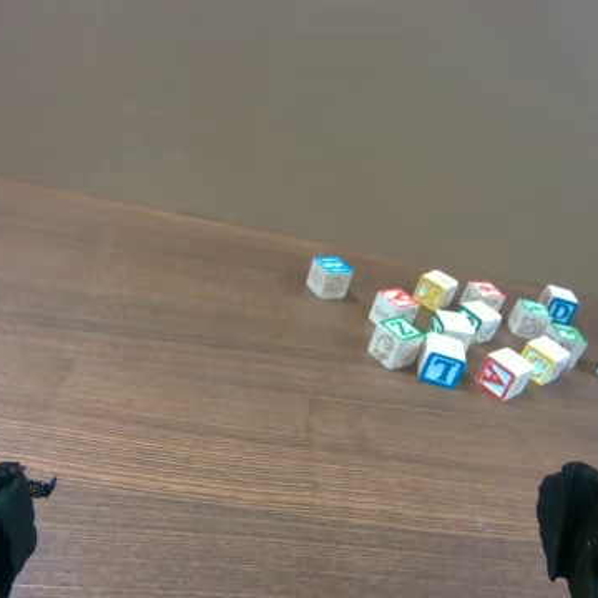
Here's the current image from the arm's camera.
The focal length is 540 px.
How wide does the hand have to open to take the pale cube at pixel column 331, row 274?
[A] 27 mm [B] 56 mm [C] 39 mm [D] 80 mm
[C]
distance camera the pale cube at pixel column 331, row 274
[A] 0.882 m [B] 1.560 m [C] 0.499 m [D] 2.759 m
[C]
